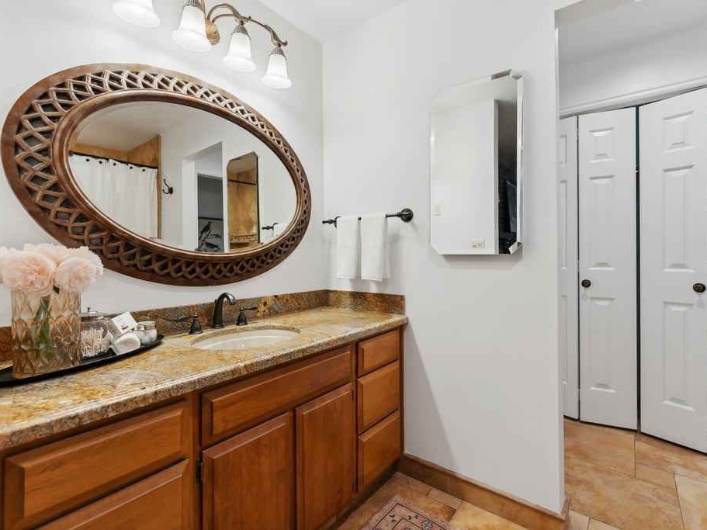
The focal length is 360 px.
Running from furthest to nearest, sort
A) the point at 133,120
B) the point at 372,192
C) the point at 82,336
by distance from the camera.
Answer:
the point at 372,192, the point at 133,120, the point at 82,336

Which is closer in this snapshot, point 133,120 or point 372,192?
point 133,120

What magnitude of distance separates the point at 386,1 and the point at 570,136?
4.88ft

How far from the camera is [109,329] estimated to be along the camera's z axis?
1.21 m

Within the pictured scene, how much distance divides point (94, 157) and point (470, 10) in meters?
1.76

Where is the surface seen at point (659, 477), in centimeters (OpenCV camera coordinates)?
(157, 109, 182)

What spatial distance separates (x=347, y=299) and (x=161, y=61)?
4.85 feet

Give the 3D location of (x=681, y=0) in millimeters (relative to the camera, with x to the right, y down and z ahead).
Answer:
(1779, -1434, 1923)

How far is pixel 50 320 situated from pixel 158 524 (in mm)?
610

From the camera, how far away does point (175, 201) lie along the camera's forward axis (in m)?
1.55

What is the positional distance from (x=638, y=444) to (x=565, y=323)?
794 mm

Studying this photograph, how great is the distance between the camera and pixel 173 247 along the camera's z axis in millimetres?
1518

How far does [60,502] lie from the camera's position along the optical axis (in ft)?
2.54

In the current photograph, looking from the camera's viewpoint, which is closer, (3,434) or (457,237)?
(3,434)

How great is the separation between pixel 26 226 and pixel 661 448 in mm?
3256

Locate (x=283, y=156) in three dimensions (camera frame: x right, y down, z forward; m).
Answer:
(-0.39, -0.60, 2.00)

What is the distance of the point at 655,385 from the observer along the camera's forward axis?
7.20 feet

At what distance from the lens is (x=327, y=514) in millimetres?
1424

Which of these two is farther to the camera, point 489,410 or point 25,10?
point 489,410

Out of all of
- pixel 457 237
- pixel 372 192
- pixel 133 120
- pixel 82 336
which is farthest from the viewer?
pixel 372 192

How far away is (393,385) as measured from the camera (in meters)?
1.84

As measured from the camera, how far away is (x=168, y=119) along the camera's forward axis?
1534 millimetres

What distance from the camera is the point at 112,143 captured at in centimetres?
138
